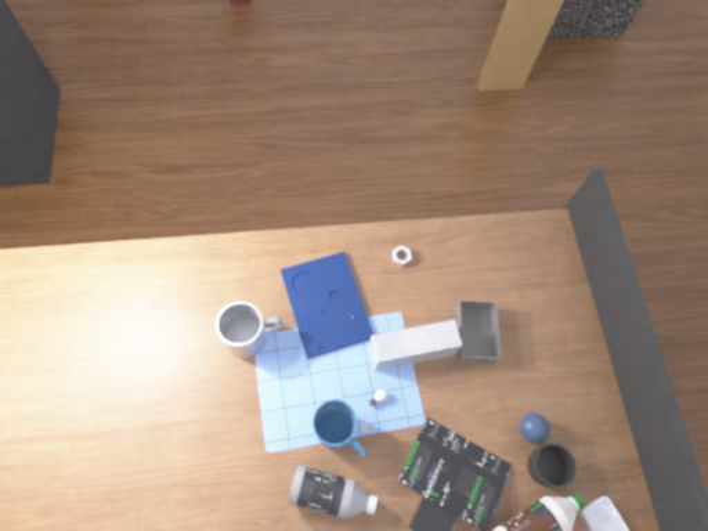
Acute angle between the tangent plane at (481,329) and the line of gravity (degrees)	90 deg
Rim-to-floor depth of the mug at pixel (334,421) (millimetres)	85 mm
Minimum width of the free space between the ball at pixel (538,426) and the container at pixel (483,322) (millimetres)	115 mm
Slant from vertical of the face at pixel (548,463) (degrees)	90 deg
